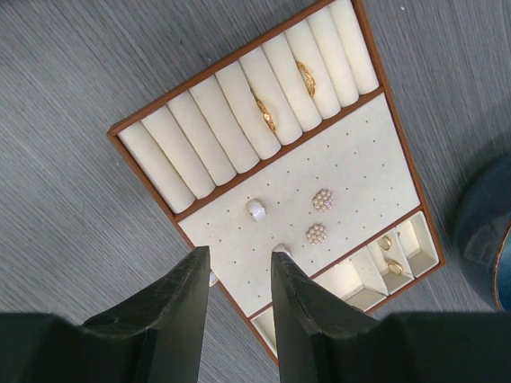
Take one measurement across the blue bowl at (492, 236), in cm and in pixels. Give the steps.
Physical span ≈ 9.8 cm
Opposite edges: (493, 166), (493, 304)
Apparent span = 304 − 166 = 138 px
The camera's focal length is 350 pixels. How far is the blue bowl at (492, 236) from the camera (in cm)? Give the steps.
Distance = focal length × physical span ÷ apparent span = 350 × 9.8 ÷ 138 = 24.9 cm
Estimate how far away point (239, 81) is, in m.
0.191
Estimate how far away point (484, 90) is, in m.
0.256
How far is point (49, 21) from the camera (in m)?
0.178
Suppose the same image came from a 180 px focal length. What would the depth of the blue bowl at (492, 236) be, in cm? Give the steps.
Distance = focal length × physical span ÷ apparent span = 180 × 9.8 ÷ 138 = 12.8 cm
